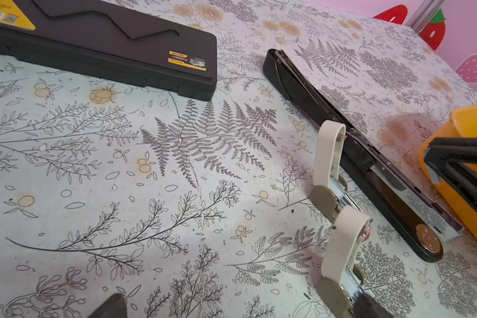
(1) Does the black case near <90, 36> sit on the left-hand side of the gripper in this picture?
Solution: Yes.
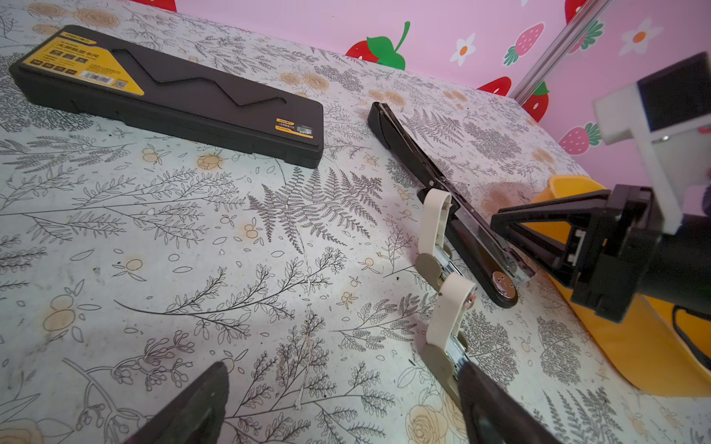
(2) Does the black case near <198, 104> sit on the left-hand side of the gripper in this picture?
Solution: Yes.
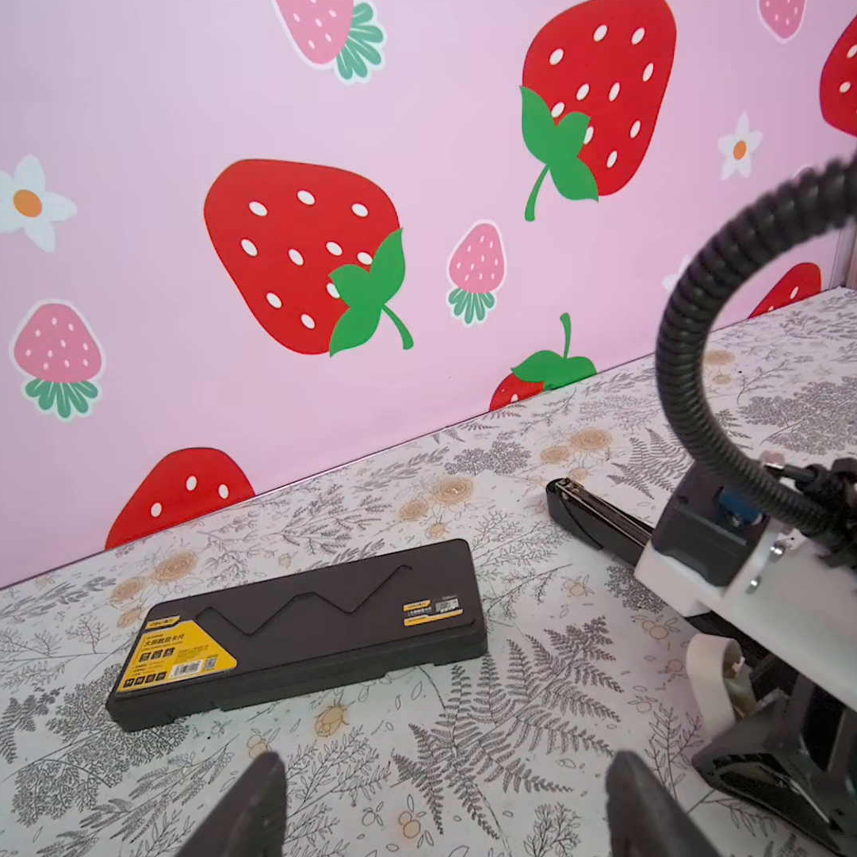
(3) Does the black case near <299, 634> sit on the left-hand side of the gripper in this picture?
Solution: Yes.
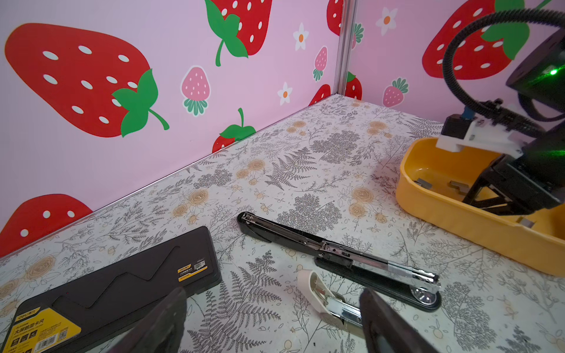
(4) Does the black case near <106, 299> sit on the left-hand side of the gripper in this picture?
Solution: Yes.
